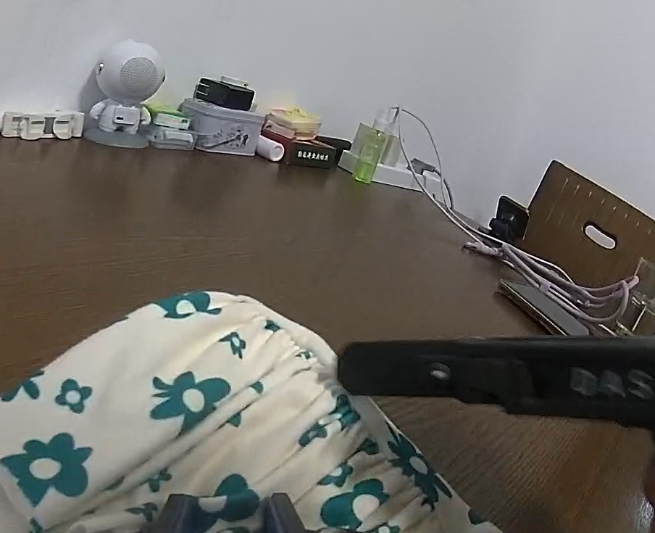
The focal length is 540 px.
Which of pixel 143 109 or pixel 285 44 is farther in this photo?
pixel 285 44

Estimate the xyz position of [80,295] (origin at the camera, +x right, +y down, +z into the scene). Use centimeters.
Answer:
(-13.6, 1.3, 27.8)

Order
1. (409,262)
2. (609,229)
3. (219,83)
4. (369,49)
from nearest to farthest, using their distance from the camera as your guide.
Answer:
(409,262)
(219,83)
(369,49)
(609,229)

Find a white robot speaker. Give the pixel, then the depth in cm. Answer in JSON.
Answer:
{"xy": [126, 91], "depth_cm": 60.2}

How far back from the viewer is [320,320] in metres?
0.351

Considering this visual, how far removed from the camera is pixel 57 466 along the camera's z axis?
0.445 ft

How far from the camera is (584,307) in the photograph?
0.672m

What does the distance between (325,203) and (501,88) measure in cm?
94.3

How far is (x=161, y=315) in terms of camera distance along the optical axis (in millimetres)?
194

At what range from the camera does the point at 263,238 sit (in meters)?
0.459

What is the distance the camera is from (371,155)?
2.823 feet

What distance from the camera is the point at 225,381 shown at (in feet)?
0.592

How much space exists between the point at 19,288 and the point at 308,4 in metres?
0.716

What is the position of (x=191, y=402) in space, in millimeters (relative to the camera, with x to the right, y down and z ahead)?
(-44, 44, 167)

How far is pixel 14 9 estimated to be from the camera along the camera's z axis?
1.654ft

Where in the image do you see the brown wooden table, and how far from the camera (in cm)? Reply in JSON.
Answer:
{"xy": [82, 236], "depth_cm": 35.1}

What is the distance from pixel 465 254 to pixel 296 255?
0.990 feet

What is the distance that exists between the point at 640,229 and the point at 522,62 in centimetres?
54.8

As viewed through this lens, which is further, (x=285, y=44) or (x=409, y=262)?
(x=285, y=44)
